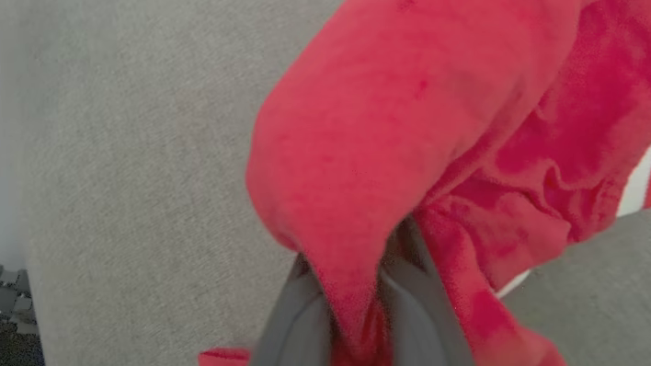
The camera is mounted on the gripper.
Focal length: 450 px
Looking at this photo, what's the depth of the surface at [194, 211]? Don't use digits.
Twenty-two centimetres

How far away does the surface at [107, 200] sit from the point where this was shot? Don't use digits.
Twenty-four centimetres

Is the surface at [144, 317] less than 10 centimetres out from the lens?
No

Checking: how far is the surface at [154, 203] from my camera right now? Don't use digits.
Twenty-three centimetres

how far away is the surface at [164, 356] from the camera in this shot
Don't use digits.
Twenty-one centimetres

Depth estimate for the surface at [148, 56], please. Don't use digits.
Twenty-six centimetres

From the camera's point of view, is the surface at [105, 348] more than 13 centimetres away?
Yes

